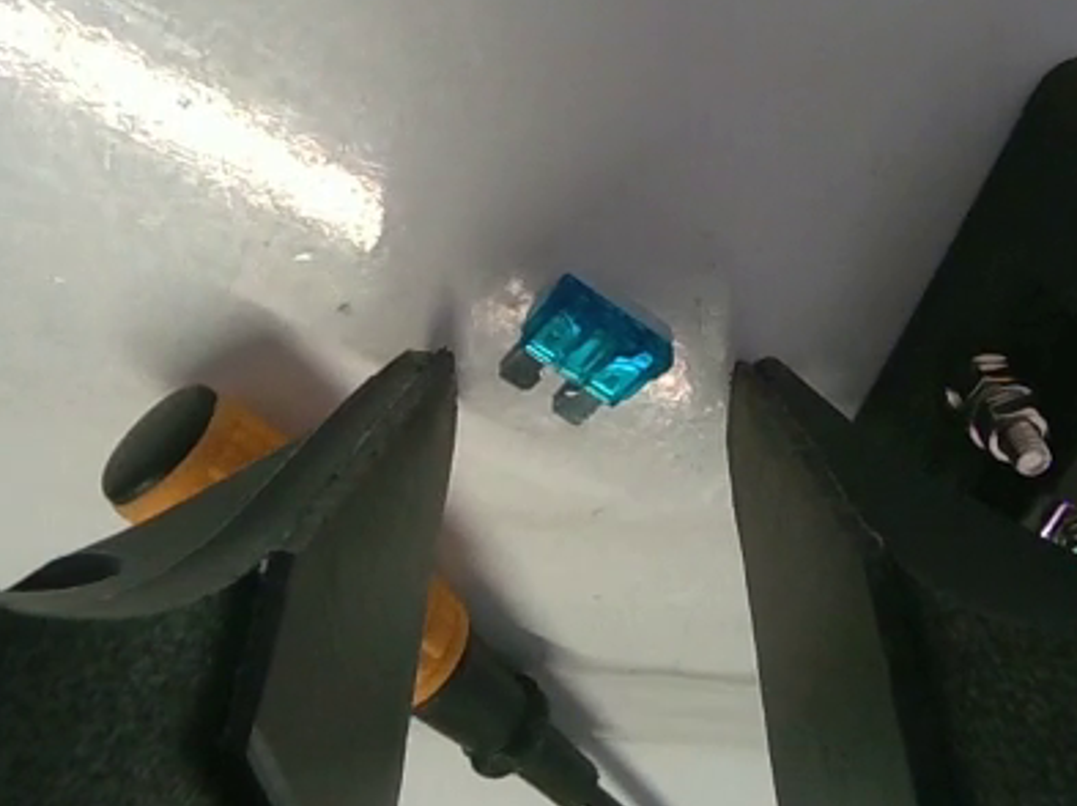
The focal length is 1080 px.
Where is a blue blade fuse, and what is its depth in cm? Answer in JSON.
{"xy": [607, 349], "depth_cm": 14.3}
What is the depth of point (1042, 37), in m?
0.13
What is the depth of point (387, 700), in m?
0.11
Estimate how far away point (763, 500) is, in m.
0.12
